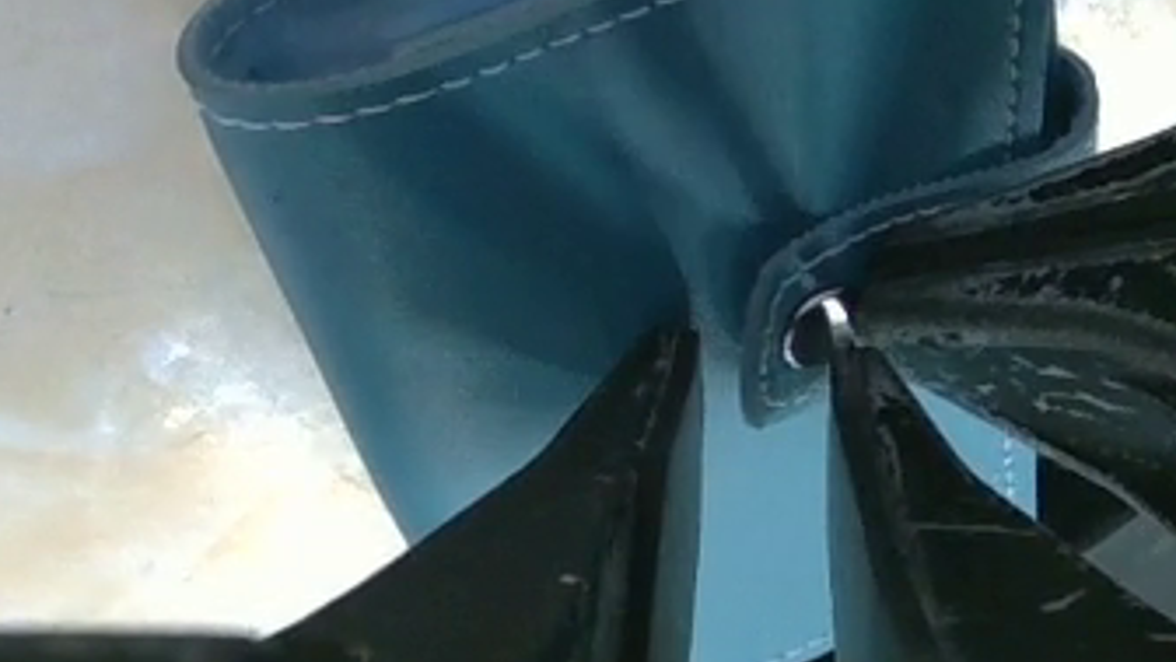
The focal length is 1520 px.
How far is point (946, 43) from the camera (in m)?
0.136
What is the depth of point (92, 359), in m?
0.139
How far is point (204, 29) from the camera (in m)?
0.119
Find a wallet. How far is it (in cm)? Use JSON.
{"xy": [596, 99], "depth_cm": 12.3}
